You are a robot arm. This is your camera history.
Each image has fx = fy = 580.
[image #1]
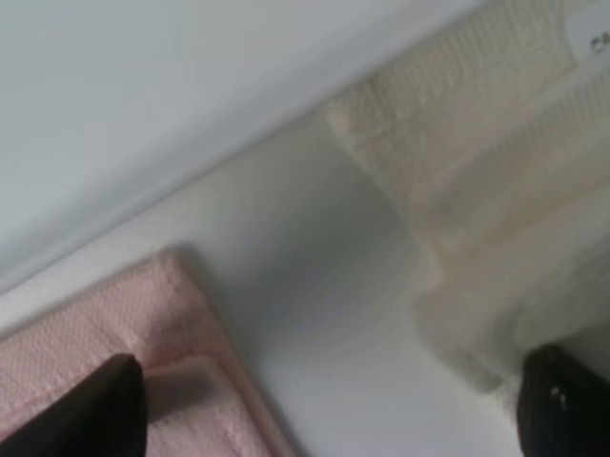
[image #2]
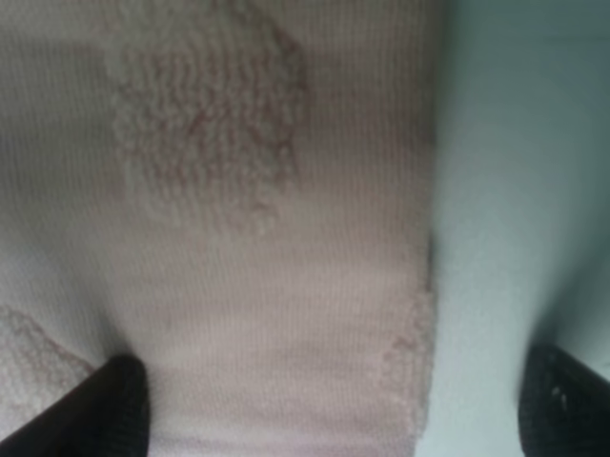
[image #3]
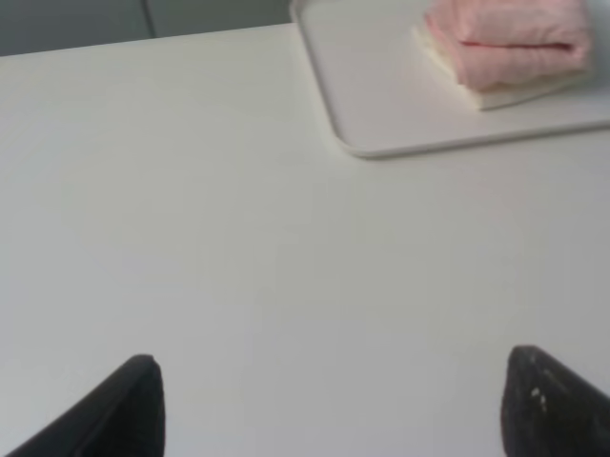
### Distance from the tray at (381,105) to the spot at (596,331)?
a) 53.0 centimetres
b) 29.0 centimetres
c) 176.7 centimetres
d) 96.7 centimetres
b) 29.0 centimetres

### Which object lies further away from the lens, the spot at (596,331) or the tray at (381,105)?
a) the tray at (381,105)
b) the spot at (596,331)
a) the tray at (381,105)

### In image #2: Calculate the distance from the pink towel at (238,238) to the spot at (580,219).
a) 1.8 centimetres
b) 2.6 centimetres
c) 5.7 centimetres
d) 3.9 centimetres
c) 5.7 centimetres

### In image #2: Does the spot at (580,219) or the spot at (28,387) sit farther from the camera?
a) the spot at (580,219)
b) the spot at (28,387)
b) the spot at (28,387)

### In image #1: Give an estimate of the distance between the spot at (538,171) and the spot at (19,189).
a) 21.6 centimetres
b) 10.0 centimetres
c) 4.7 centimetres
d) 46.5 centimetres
b) 10.0 centimetres

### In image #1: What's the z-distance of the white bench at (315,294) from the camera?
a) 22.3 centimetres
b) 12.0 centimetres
b) 12.0 centimetres

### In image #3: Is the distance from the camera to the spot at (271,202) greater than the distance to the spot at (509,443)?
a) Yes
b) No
a) Yes

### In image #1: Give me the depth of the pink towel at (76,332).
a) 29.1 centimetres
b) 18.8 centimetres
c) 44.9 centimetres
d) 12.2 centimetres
d) 12.2 centimetres

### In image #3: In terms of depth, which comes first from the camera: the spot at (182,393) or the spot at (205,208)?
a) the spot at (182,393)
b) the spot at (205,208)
a) the spot at (182,393)

